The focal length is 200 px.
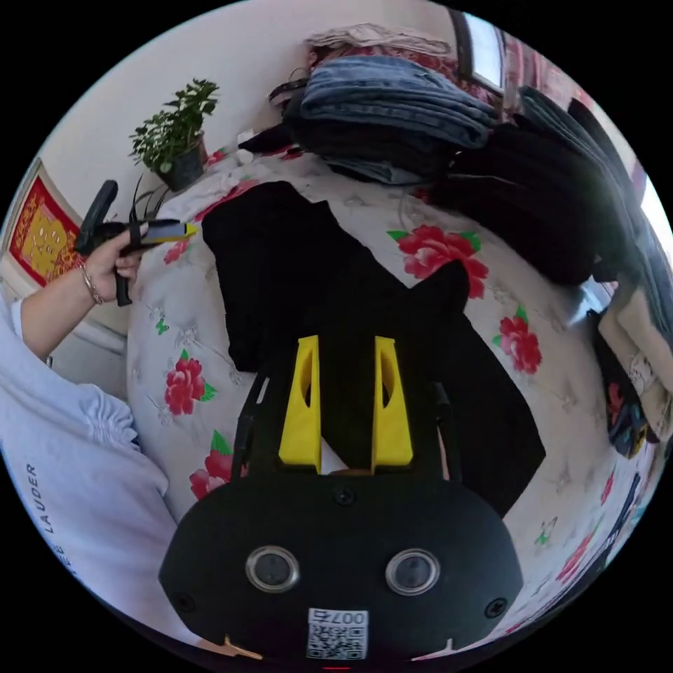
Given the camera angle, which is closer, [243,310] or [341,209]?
[243,310]

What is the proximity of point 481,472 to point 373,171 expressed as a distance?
57.9cm

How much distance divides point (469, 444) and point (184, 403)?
374mm

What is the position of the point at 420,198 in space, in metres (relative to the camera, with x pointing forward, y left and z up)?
(0.340, -0.185, 0.316)

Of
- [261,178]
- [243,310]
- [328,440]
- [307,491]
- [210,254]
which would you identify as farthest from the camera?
[261,178]

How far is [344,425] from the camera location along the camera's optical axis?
19.6 centimetres

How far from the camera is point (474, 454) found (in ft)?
0.56

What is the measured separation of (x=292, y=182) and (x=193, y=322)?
430 millimetres

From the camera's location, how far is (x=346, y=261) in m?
0.27

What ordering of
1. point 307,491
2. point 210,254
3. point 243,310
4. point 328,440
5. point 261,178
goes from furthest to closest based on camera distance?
point 261,178, point 210,254, point 243,310, point 328,440, point 307,491

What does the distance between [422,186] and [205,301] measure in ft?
1.71

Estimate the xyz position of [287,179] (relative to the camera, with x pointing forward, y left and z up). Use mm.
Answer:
(427, 133, 453)

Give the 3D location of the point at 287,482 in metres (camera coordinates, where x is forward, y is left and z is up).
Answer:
(0.047, 0.014, -0.040)

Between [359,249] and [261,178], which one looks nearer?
[359,249]

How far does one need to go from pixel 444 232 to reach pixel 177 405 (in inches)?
20.77

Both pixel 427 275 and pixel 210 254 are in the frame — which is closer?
pixel 427 275

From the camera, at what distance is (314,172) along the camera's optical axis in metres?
0.42

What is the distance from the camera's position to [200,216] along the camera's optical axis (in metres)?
0.42

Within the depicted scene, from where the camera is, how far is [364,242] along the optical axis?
298mm

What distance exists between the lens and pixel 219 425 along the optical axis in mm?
216

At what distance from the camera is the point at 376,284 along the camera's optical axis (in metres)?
0.25

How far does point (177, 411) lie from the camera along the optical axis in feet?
0.74

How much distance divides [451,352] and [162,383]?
1.390 feet
